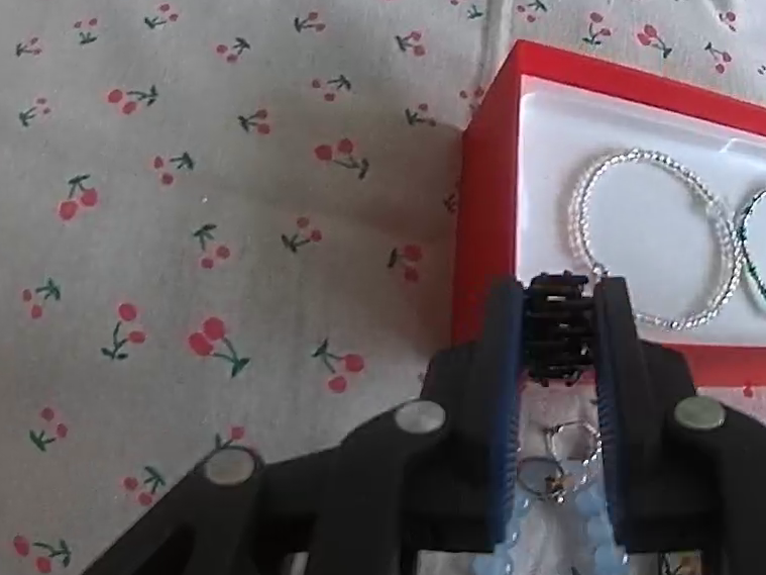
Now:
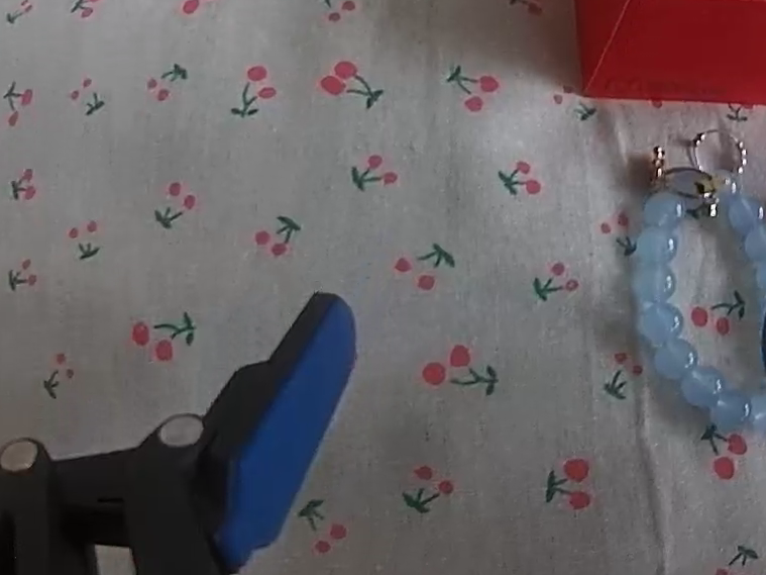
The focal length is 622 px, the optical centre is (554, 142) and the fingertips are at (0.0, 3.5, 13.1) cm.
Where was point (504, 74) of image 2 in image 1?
[370, 352]
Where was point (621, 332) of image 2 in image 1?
out of view
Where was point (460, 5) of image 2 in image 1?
[335, 265]
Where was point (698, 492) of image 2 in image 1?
out of view
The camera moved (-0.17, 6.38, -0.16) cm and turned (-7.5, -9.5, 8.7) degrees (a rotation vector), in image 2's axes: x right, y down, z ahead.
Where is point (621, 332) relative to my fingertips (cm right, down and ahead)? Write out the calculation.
Match in image 1: out of view, so can't triangulate
Depth by eye ≈ 16.0 cm
Right of the camera ≈ 1.8 cm
Down from the camera ≈ 5.1 cm
Offset = (right, down, depth) - fingertips = (1.8, 5.1, 16.0) - (0.0, 3.5, 13.1) = (1.8, 1.6, 2.9) cm
Between the fingers? no
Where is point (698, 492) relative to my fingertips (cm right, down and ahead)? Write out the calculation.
Match in image 1: out of view, so can't triangulate
Depth by eye ≈ 14.1 cm
Right of the camera ≈ 3.8 cm
Down from the camera ≈ 9.2 cm
Offset = (right, down, depth) - fingertips = (3.8, 9.2, 14.1) - (0.0, 3.5, 13.1) = (3.8, 5.7, 1.0) cm
Between the fingers? no
